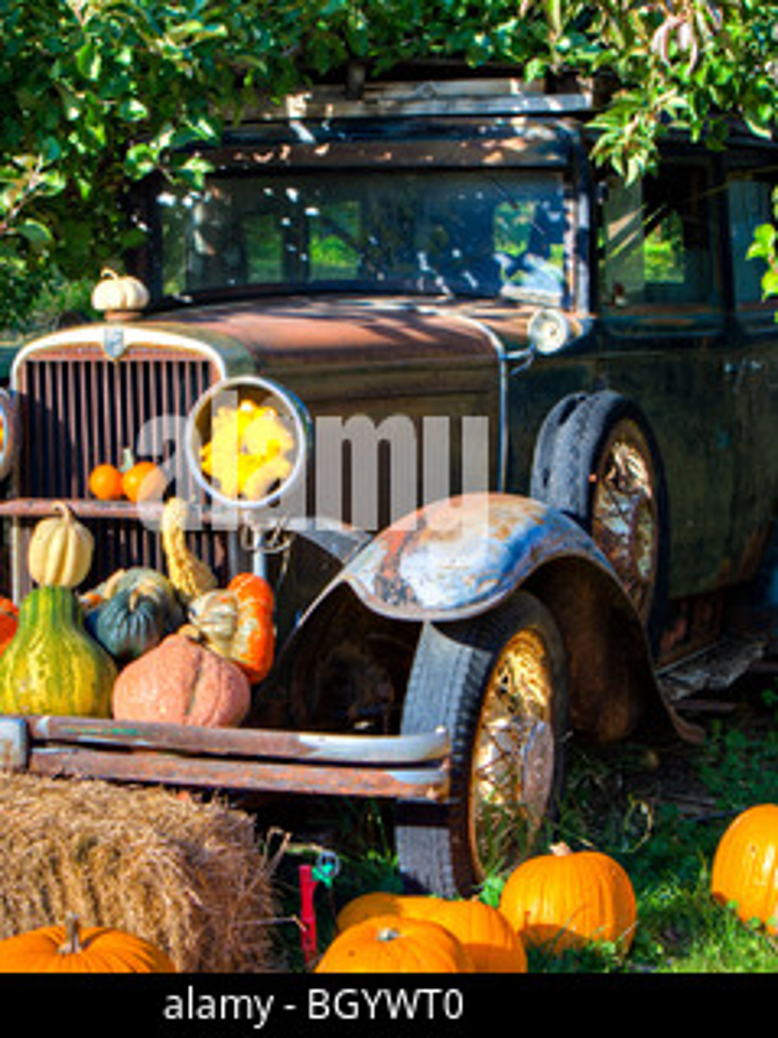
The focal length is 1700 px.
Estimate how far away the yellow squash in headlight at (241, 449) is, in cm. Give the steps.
Endpoints: (248, 398), (248, 501)
Actual span ≈ 26.9 cm
Span in pixels = 501 - 398 = 103 px
Distance from the camera = focal length · actual span / span in pixels = 1700 · 26.9 / 103 = 444.0 cm
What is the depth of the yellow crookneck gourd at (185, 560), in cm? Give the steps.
Endpoints: (164, 505), (200, 597)
Actual span ≈ 26.0 cm
Span in pixels = √((200 - 164)² + (597 - 505)²) = 99 px
Distance from the camera = focal length · actual span / span in pixels = 1700 · 26.0 / 99 = 446.5 cm
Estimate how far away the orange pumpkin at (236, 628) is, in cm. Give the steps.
Endpoints: (251, 573), (251, 683)
Actual span ≈ 27.8 cm
Span in pixels = 683 - 573 = 110 px
Distance from the camera = focal length · actual span / span in pixels = 1700 · 27.8 / 110 = 429.6 cm
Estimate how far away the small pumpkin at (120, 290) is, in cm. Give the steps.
Endpoints: (90, 293), (150, 293)
Actual span ≈ 16.8 cm
Span in pixels = 150 - 90 = 60 px
Distance from the camera = focal length · actual span / span in pixels = 1700 · 16.8 / 60 = 476.0 cm
